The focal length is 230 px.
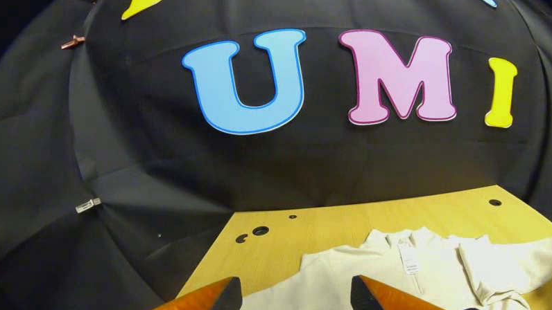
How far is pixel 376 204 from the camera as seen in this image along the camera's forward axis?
0.72m

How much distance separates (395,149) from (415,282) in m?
0.44

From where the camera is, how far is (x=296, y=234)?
630 mm

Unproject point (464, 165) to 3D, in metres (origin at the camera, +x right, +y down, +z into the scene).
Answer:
(0.668, 0.014, 0.584)

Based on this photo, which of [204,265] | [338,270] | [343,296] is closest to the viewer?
[343,296]

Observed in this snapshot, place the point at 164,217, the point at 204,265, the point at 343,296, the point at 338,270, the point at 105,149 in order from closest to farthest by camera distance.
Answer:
1. the point at 343,296
2. the point at 338,270
3. the point at 204,265
4. the point at 105,149
5. the point at 164,217

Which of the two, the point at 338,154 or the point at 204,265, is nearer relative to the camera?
the point at 204,265

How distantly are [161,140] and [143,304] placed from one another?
0.70 metres

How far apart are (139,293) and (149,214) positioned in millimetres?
356

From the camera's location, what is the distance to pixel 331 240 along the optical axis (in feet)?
1.86

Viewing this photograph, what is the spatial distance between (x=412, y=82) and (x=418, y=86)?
2.1 centimetres

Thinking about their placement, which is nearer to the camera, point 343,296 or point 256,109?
point 343,296

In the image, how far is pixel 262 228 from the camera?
2.278 feet

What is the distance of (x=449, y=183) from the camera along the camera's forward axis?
2.061 ft

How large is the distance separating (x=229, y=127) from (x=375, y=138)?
0.43m

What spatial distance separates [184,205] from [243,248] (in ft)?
1.07

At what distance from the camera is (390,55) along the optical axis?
0.50 m

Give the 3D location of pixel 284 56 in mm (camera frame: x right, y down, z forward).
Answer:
(18, -304, 545)

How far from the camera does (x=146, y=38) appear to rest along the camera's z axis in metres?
0.54

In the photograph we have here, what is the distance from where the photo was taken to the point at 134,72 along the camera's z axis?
1.920 feet

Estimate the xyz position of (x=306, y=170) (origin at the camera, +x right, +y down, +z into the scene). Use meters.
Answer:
(0.093, 0.054, 0.678)

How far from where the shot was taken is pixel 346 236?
1.860 ft

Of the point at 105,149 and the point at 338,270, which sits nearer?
the point at 338,270
